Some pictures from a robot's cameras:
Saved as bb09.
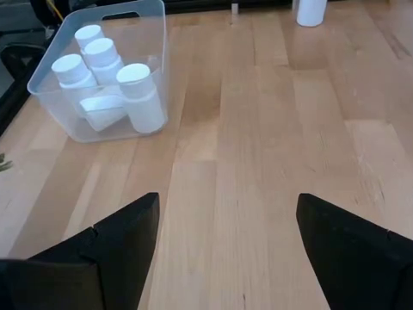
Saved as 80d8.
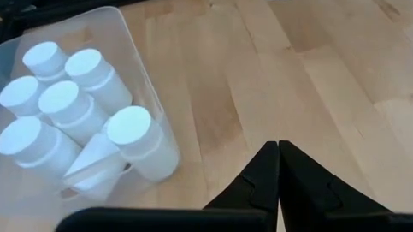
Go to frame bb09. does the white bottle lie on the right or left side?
left
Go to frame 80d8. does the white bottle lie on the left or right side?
left
